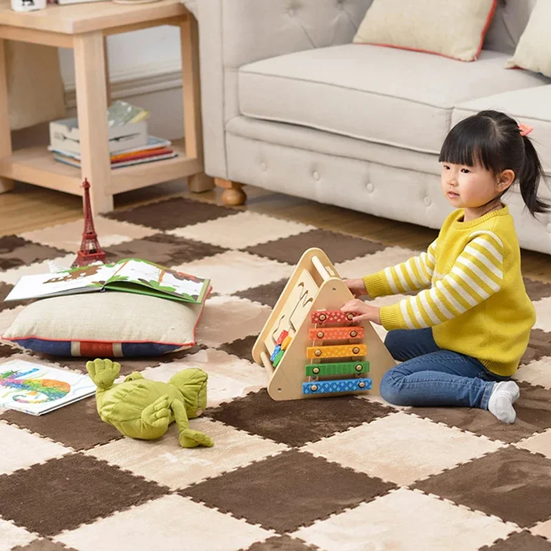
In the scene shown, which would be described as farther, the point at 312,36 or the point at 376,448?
the point at 312,36

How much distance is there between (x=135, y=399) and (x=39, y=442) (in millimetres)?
169

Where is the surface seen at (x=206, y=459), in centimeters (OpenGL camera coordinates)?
(-11, -28, -305)

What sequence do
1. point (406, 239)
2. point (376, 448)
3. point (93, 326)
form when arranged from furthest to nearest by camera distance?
point (406, 239)
point (93, 326)
point (376, 448)

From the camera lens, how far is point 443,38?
5.35 m

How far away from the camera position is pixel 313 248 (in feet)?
12.0

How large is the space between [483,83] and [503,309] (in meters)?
1.61

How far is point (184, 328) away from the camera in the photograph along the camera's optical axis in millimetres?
3766

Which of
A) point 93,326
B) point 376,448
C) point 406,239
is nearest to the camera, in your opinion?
point 376,448

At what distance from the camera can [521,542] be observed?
2593 mm

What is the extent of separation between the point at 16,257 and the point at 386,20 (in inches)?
52.0

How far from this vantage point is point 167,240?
524 centimetres

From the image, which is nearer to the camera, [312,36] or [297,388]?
[297,388]

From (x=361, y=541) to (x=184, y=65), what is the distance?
3593mm

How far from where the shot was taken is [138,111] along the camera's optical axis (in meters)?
6.12

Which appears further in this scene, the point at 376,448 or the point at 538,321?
the point at 538,321

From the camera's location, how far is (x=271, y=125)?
5.57m

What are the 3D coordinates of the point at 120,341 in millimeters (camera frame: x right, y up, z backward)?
(-292, -124, -3725)

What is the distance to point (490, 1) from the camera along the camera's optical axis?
5.40 metres

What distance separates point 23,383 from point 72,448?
1.55 feet

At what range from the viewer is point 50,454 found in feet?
10.2

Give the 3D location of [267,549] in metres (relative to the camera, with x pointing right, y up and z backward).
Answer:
(-0.01, -0.36, -2.58)

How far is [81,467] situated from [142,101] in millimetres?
4361
